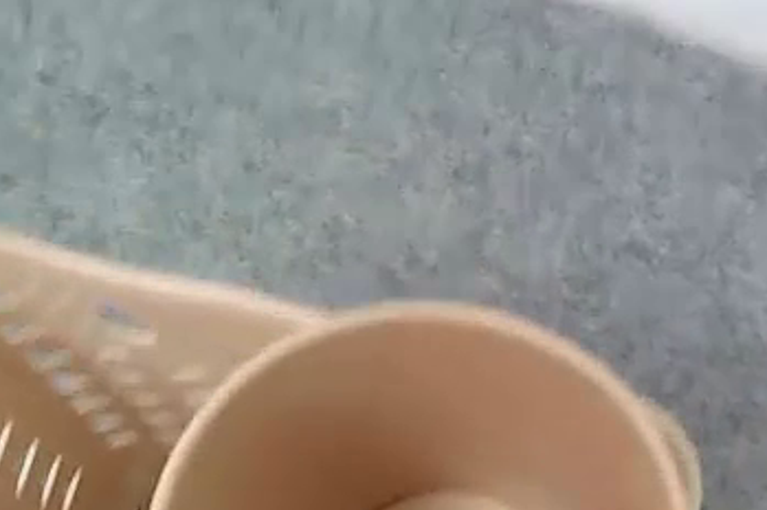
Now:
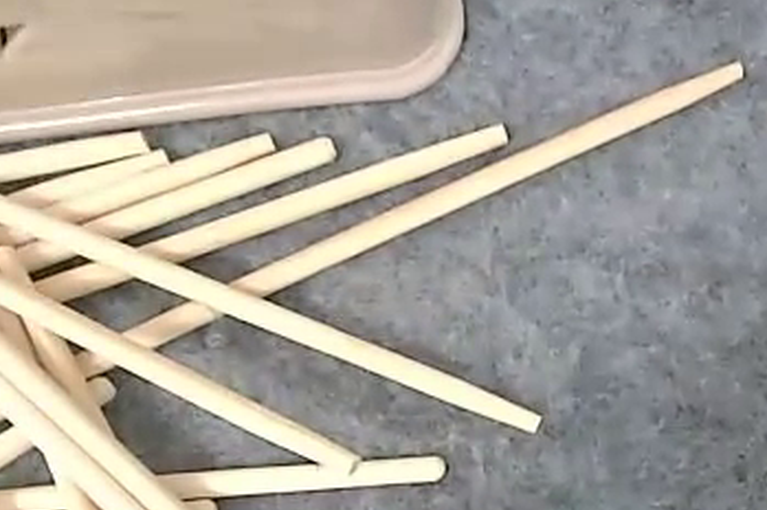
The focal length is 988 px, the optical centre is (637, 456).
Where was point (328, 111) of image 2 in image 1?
out of view
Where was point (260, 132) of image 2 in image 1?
out of view
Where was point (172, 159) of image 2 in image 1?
out of view
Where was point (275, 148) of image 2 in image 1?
out of view
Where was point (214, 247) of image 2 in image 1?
out of view
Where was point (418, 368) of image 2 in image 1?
out of view
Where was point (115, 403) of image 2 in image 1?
out of view
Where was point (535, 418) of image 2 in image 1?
out of view
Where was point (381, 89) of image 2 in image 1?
out of view
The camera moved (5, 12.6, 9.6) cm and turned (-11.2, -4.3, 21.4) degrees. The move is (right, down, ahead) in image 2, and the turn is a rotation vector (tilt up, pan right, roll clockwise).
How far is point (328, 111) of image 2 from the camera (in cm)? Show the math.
Match in image 1: out of view, so can't triangulate
Depth by eye ≈ 22.1 cm
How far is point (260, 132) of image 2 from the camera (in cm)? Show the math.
Match in image 1: out of view, so can't triangulate
Depth by eye ≈ 21.9 cm
